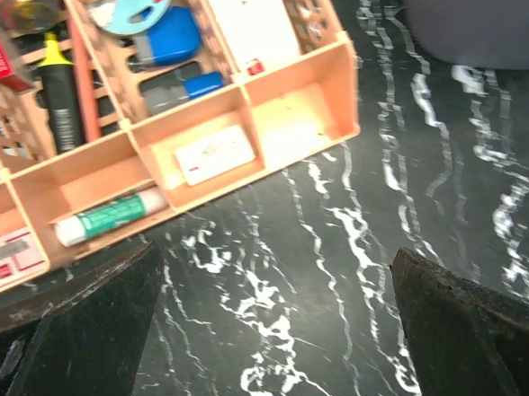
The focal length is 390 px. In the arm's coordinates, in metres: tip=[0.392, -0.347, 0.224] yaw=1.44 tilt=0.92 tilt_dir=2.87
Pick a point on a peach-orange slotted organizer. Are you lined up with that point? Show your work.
Peach-orange slotted organizer: at (291, 104)
Spot straight below the gripper: (240, 230)
Error right in the picture ≈ 0.046 m
Error up in the picture ≈ 0.114 m
Picture right, in the arm's axes = (cos(yaw), sin(yaw)) = (cos(1.44), sin(1.44)) = (0.130, 0.991)
Picture up, in the arm's axes = (-sin(yaw), cos(yaw)) = (-0.991, 0.130)
Move = error right · picture right + error up · picture up = 0.046 · (0.130, 0.991) + 0.114 · (-0.991, 0.130) = (-0.107, 0.060) m
Target = tip + move = (0.392, -0.347) + (-0.107, 0.060) = (0.285, -0.287) m
Distance to move = √((-0.107)² + 0.060²) = 0.123 m
Lined up (within 0.02 m)? 0.123 ≥ 0.02, so no
